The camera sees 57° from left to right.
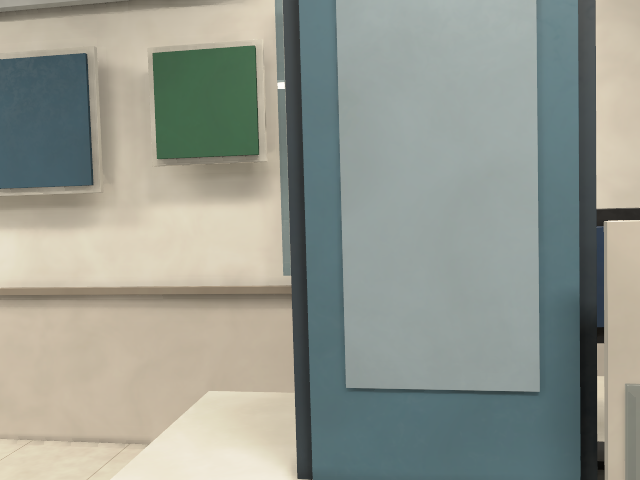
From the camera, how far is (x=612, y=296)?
108.5 centimetres

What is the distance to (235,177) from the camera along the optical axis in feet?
10.48

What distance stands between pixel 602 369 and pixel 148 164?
8.501 ft

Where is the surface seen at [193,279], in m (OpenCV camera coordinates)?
(-0.699, 0.218, 3.264)

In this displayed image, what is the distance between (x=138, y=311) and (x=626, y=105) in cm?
273.6

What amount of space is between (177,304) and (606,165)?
232.5 centimetres

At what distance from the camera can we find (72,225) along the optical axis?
3.36 m

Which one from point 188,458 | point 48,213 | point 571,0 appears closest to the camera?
point 571,0

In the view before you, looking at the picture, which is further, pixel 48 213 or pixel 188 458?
pixel 48 213

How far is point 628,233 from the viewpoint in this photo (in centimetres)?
107.5

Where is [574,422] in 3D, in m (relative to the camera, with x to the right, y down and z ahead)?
(0.521, 0.373, 1.209)

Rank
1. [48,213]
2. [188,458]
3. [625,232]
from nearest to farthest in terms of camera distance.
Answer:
[625,232]
[188,458]
[48,213]

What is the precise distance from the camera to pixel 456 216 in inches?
47.96

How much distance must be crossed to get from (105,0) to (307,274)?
2.62 meters

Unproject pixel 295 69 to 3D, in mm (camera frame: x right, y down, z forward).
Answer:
(-53, -371, 1284)

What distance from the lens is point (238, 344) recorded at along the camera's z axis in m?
3.19

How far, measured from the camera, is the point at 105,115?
10.800 feet

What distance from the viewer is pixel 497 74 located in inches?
46.86

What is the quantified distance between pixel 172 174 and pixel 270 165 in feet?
1.82

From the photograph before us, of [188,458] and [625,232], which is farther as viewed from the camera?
[188,458]

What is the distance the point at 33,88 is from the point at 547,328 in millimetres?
2995

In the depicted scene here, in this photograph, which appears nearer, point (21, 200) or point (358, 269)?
point (358, 269)

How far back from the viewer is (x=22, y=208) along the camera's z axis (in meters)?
3.40
